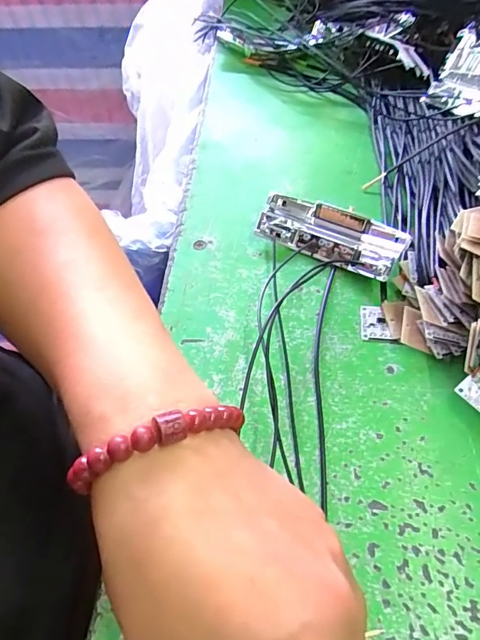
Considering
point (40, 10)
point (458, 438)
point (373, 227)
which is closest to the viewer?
point (458, 438)

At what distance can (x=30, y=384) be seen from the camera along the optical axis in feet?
1.07

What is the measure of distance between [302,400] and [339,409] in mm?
21

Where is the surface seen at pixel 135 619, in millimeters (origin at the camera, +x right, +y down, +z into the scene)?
(-31, 90, 135)

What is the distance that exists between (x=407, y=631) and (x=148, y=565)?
0.427ft

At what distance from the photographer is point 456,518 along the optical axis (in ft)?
0.70

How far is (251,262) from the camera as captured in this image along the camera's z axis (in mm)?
308

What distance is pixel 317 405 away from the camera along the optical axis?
24.9cm

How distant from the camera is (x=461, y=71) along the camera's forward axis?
1.245 feet

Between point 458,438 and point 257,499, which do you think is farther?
point 458,438

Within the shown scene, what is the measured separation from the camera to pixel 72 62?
34.41 inches

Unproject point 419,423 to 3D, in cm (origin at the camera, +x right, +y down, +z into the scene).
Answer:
(9.6, 5.6, 24.0)

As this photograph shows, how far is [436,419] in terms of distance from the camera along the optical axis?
0.24 meters

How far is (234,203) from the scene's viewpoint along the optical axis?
340mm

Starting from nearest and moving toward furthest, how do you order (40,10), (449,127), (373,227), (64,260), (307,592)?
(307,592) < (64,260) < (373,227) < (449,127) < (40,10)

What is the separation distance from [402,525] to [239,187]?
259mm

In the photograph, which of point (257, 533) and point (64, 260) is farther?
point (64, 260)

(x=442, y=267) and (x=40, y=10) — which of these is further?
(x=40, y=10)

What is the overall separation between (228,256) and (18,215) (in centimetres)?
14.2

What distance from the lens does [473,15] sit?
0.39 m

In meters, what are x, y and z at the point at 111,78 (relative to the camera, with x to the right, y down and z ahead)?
(-0.253, -0.474, 0.876)

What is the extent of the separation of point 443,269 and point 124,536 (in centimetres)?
22.8

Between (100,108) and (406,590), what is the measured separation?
39.50 inches
